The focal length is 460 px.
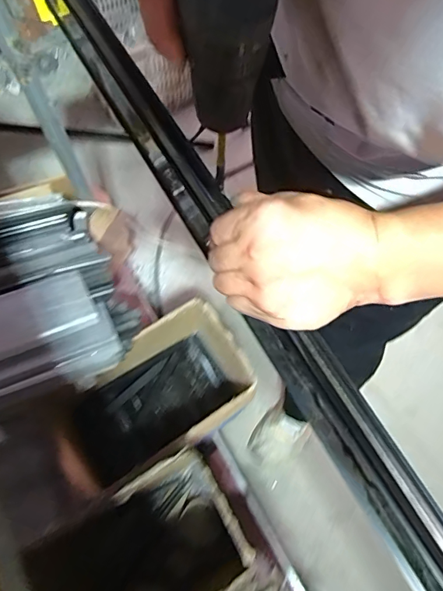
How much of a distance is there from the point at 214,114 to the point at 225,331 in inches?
23.86

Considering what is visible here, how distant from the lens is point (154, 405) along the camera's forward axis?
0.973 m

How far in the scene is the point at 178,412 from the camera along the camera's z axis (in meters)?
0.969

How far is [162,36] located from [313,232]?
0.449ft

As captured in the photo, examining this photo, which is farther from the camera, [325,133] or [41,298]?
[41,298]

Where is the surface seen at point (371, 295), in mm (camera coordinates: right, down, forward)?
(102, 0, 312)

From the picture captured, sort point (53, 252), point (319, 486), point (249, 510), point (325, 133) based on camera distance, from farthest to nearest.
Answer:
point (319, 486) → point (249, 510) → point (53, 252) → point (325, 133)

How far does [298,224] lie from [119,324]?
541 millimetres

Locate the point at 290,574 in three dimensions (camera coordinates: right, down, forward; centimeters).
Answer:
(14.5, 58.7, 96.0)

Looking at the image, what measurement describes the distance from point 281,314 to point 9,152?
5.017ft

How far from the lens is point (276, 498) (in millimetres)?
1102

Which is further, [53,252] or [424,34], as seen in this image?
[53,252]

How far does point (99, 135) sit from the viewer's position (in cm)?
147.1

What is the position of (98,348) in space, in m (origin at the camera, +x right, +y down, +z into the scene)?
(-0.202, 0.086, 0.746)

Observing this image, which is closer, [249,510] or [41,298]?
[41,298]

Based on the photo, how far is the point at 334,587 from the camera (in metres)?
1.011

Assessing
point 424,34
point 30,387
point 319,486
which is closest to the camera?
point 424,34

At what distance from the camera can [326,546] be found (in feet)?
3.458

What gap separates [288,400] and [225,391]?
0.227 metres

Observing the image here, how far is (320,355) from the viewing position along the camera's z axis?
31.9 centimetres

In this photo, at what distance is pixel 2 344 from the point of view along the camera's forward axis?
72.8cm

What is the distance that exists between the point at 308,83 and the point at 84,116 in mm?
1430

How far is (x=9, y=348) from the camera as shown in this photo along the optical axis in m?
0.729
